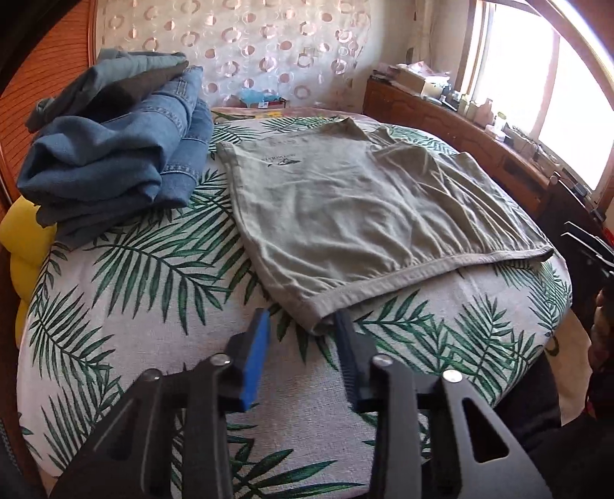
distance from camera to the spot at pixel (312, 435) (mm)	90
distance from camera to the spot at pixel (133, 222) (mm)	171
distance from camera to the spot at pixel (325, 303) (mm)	131
